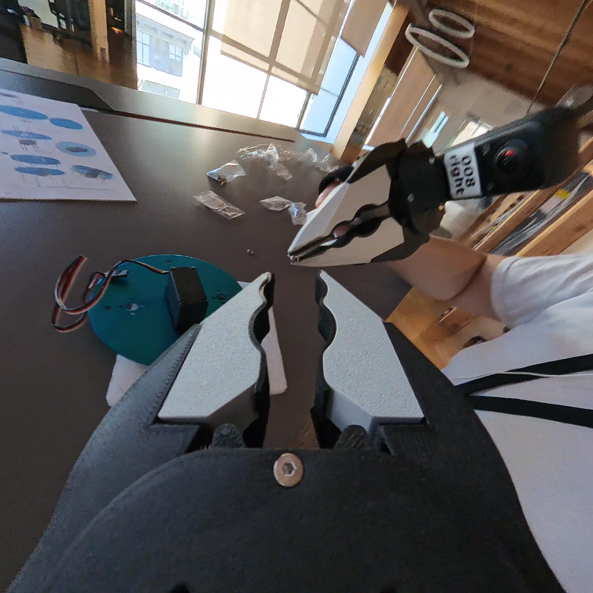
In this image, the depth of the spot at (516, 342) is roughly 246 millimeters.
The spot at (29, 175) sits 260 millimeters from the camera.
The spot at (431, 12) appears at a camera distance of 3128 millimeters.
